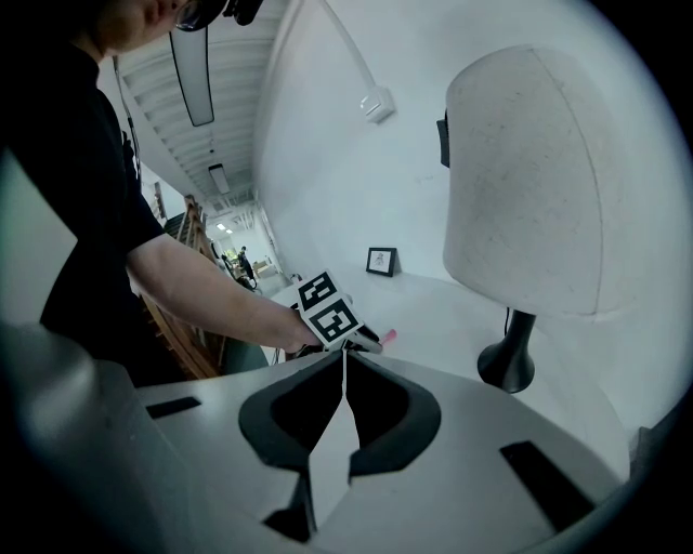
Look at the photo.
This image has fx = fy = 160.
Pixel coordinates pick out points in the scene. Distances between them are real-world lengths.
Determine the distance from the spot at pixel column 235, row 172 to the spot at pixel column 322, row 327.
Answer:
I get 350.4 cm.
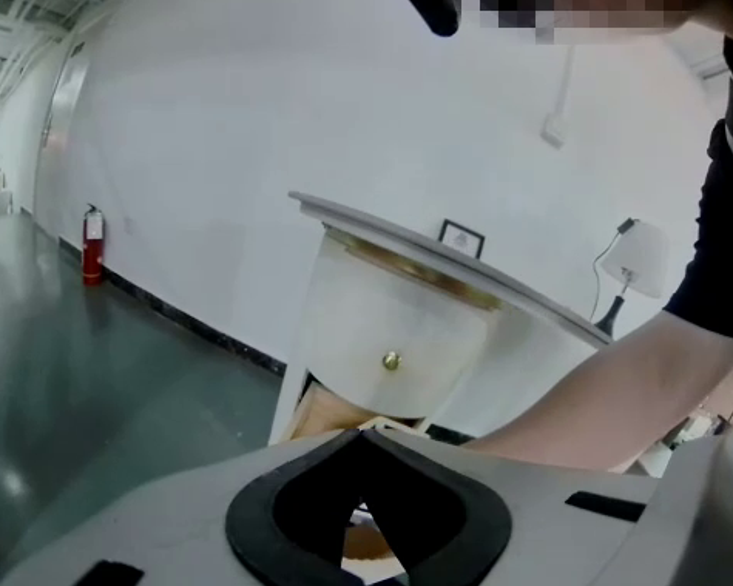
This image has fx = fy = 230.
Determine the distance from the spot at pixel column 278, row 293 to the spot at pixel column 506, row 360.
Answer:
I get 92.3 cm.
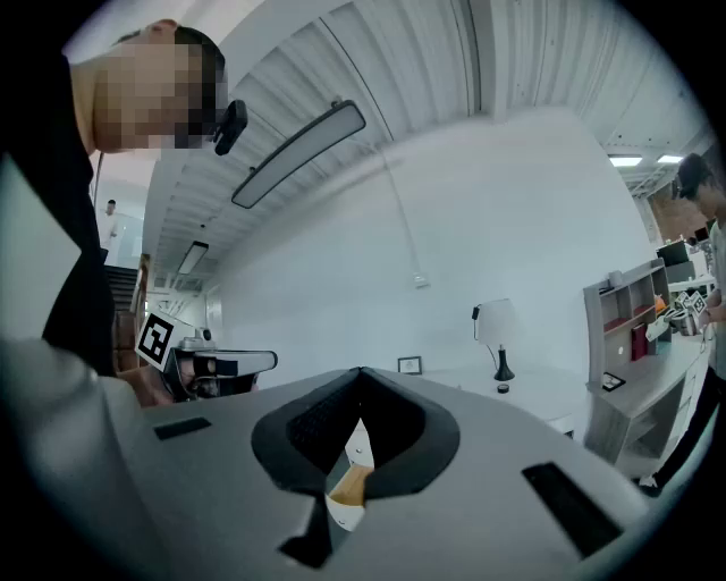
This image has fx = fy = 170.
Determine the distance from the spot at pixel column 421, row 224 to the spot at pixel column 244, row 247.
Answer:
I get 229.7 cm.
